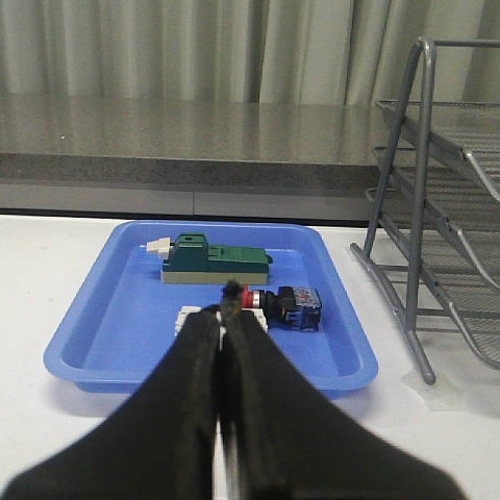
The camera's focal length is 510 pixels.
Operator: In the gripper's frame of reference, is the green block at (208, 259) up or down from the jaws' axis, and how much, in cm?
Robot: Down by 15 centimeters
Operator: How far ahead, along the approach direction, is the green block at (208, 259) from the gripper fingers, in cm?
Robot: 40 centimeters
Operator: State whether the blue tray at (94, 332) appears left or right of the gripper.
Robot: Left
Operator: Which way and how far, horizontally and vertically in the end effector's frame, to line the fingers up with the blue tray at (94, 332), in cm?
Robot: Left by 11 centimeters, then down by 17 centimeters
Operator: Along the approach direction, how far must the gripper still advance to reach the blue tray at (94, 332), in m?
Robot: 0.30 meters
